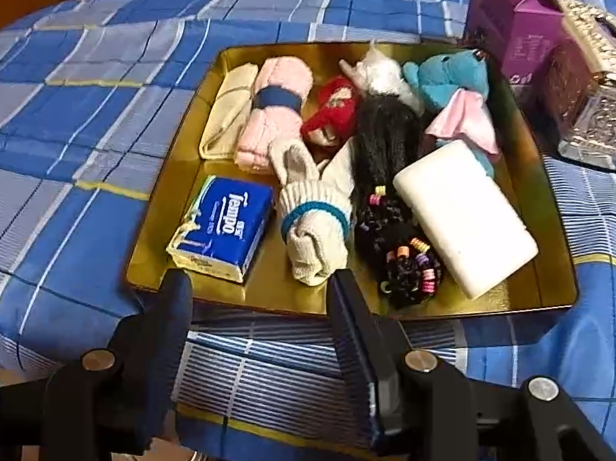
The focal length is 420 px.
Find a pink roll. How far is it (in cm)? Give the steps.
Location: (280, 89)
Edge pixels: (253, 108), (301, 121)
Apparent size = √((301 − 253)² + (121 − 108)²) = 50 px
True size ≈ 4.1 cm
Distance from the camera = focal length × true size ÷ apparent size = 420 × 4.1 ÷ 50 = 34.4 cm
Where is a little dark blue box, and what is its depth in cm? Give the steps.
Location: (216, 241)
Edge pixels: (186, 211), (259, 240)
Apparent size = √((259 − 186)² + (240 − 211)²) = 79 px
True size ≈ 5.6 cm
Distance from the camera = focal length × true size ÷ apparent size = 420 × 5.6 ÷ 79 = 29.8 cm
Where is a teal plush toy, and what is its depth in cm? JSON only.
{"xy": [441, 76], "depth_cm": 33.4}
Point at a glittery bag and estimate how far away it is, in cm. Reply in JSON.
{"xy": [610, 101], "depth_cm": 26.0}
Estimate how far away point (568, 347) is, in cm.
20.8
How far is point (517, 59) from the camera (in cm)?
33.2
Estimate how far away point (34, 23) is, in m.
0.678
